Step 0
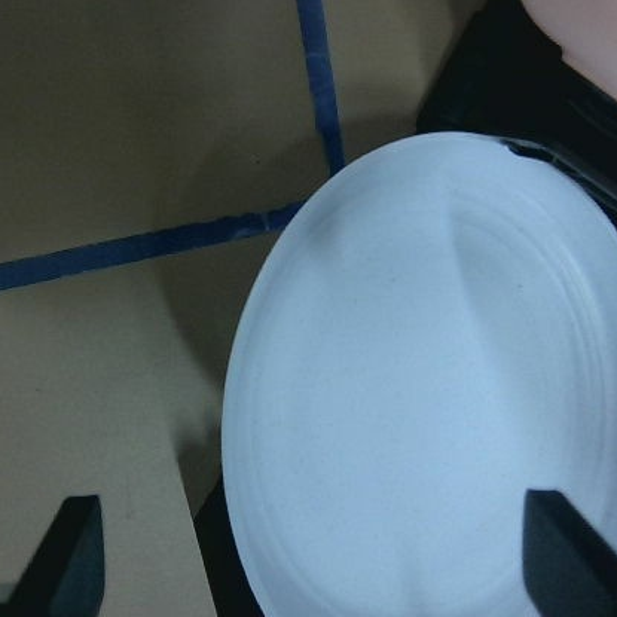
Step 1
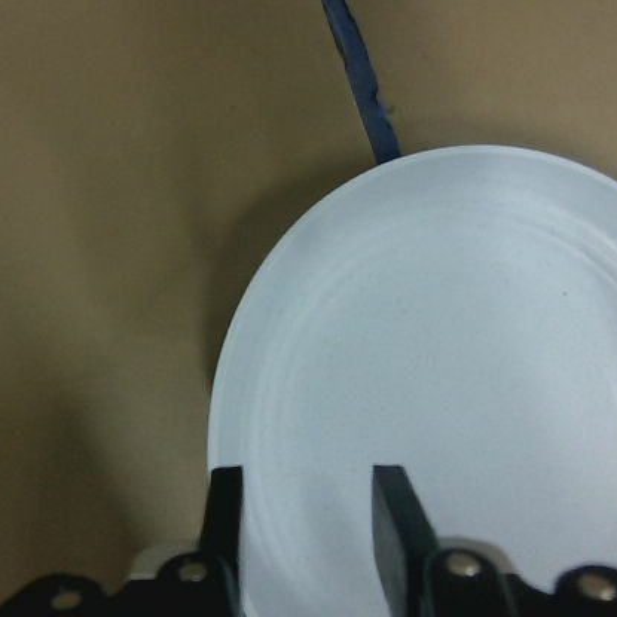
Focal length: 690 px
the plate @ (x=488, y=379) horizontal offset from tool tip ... right 0.080 m
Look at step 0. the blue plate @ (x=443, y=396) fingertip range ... 0.128 m
